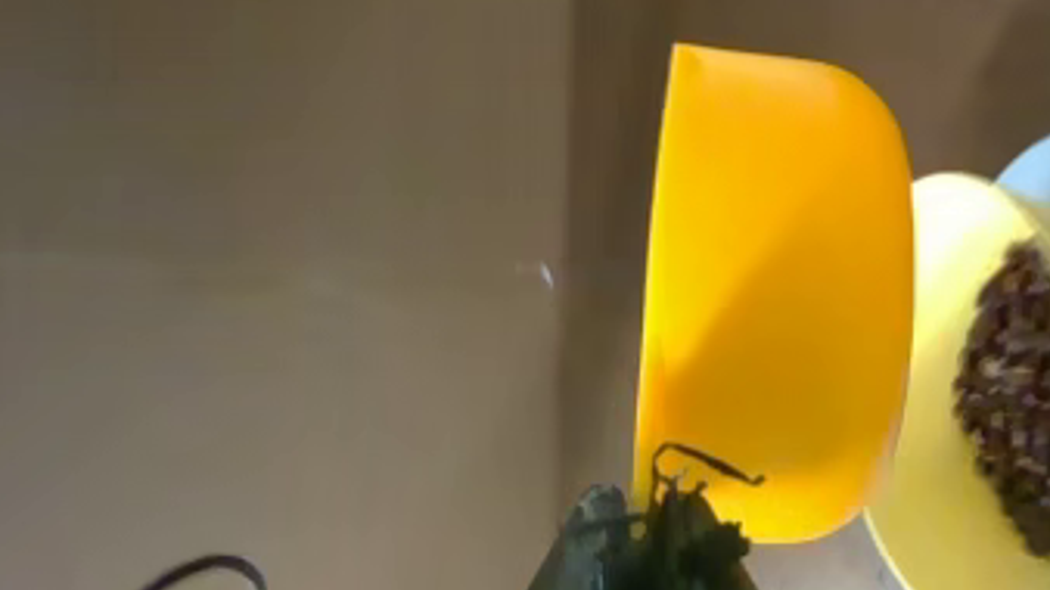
I want to know how far the bright yellow scoop located at (778, 277) is from the camera. -> 120 millimetres
gripper aperture needed for the bright yellow scoop located at (778, 277)? -> 33 millimetres
What would a ruler say the bright yellow scoop located at (778, 277) is, lengthwise? -> 63 millimetres
